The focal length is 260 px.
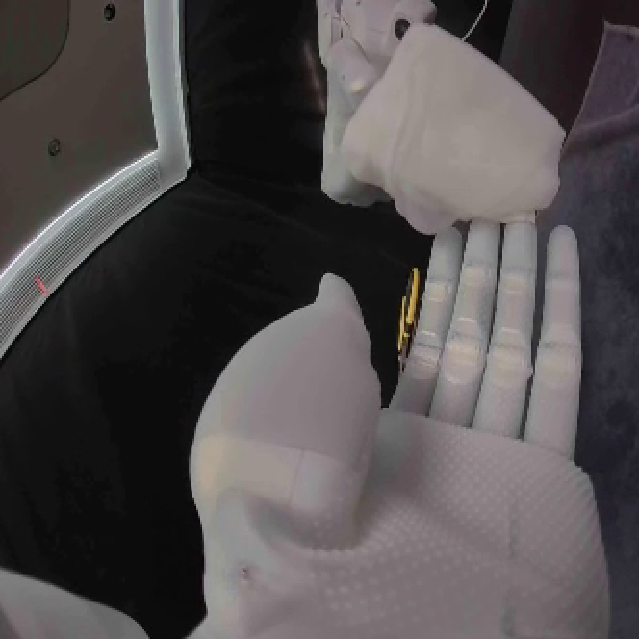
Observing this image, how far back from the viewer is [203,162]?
59.59 inches

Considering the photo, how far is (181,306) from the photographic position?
1.036 metres

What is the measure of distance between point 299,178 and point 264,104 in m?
0.359

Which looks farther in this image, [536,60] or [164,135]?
[164,135]

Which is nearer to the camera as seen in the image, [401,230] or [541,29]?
[541,29]

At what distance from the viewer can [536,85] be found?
0.714 feet

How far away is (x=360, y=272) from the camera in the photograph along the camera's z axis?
112.8 centimetres

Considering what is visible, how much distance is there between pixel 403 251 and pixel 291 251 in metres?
0.529

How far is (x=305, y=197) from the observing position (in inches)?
54.19

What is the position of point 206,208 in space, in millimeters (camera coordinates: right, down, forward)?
(-640, -472, 1352)

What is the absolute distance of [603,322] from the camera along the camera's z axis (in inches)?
4.19

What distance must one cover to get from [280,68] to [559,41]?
1.190 m

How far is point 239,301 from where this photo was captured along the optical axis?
105.3cm

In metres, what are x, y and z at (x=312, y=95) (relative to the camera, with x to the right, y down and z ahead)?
(-0.063, -0.808, 1.022)

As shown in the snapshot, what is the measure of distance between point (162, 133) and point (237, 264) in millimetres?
884

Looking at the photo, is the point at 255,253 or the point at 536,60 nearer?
the point at 536,60

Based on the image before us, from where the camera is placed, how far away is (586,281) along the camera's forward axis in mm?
129

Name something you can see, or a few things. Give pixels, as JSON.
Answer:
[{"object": "mask", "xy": [453, 145]}]
